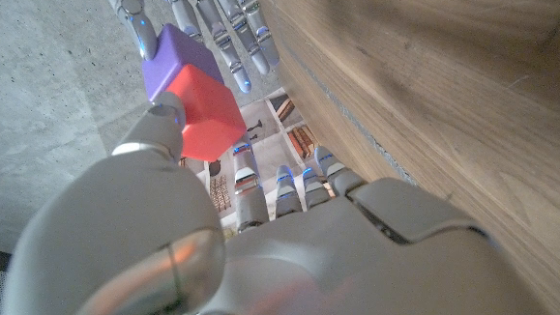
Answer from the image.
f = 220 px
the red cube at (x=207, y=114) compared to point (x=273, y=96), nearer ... red cube at (x=207, y=114)
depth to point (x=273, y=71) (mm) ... 895
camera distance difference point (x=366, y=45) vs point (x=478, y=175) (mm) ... 76
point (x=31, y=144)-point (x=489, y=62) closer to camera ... point (x=489, y=62)
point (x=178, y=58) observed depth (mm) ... 145
